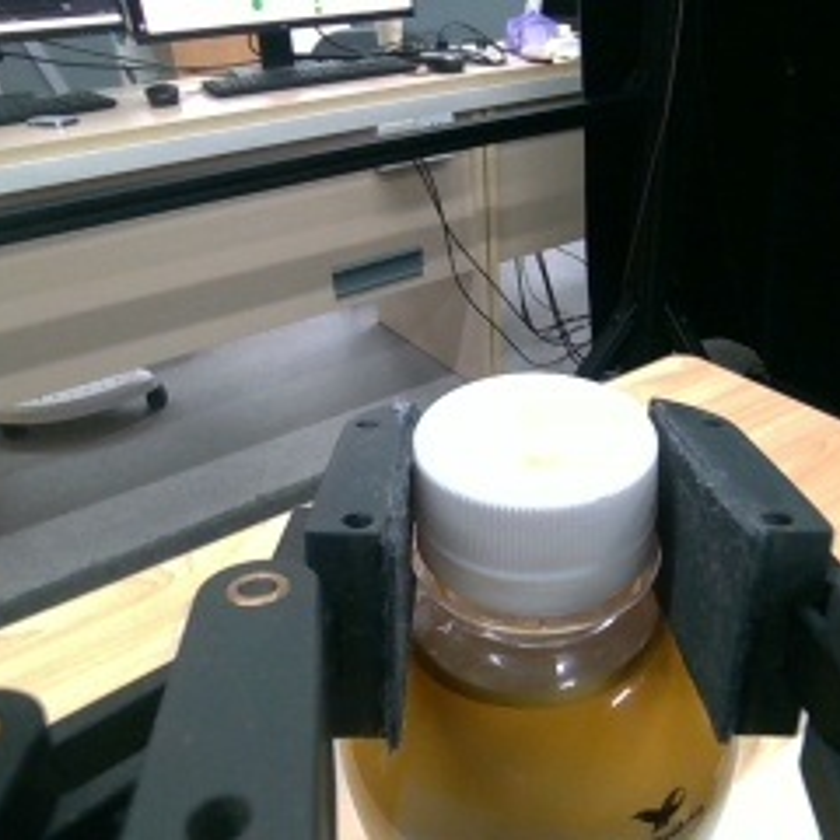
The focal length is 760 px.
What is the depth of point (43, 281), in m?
1.270
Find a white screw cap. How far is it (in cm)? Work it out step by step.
Location: (537, 442)
Edges: (414, 497), (652, 497)
Size in pixels = 652 - 414 = 238 px
Actual size: about 2.7 cm
Distance from the camera = focal length * actual size / size in pixels = 760 * 2.7 / 238 = 8.6 cm
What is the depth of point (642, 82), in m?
1.370
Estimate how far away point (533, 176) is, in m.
1.716
